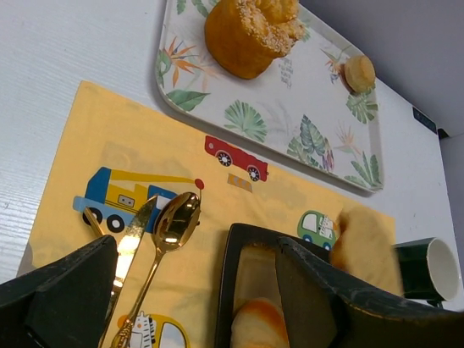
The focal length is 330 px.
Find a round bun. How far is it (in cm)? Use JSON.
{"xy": [250, 33], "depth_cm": 39.3}
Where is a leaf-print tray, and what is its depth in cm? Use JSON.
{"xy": [299, 110], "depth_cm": 52.1}
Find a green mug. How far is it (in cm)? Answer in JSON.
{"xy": [428, 266], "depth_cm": 41.6}
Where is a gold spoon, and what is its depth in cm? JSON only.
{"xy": [176, 222], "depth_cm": 33.5}
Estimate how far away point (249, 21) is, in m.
0.39
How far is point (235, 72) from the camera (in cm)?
45.3
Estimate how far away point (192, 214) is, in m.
0.34
